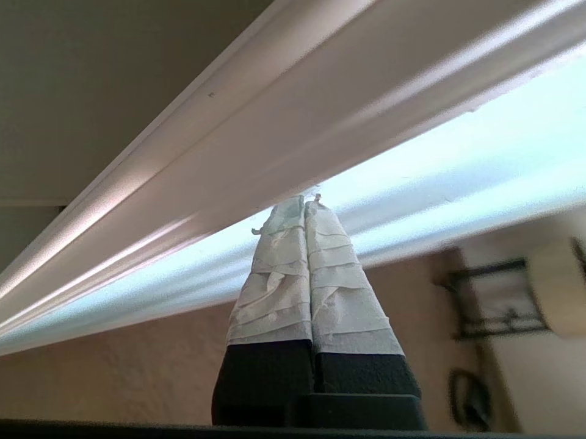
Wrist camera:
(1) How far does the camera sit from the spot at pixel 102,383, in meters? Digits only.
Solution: 0.773
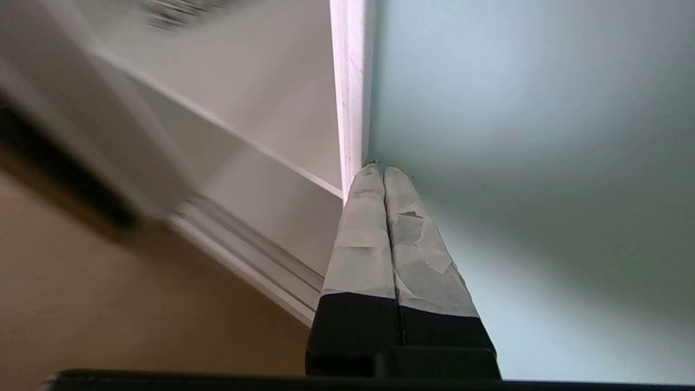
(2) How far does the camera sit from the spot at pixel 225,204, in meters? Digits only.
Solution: 0.899
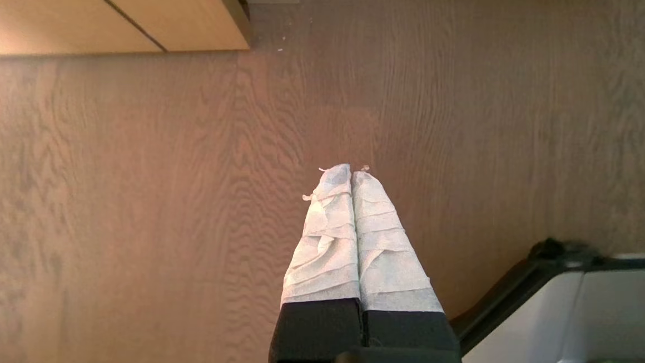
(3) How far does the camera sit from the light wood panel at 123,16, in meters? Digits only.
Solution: 0.553
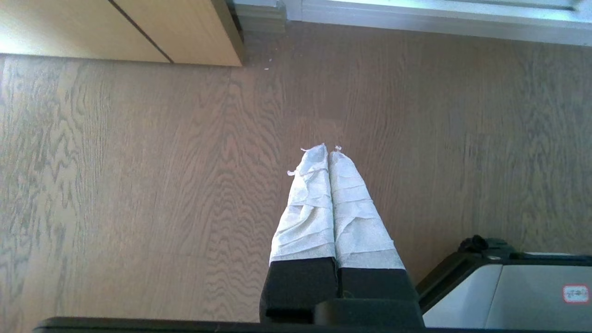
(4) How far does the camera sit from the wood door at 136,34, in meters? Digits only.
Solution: 0.570
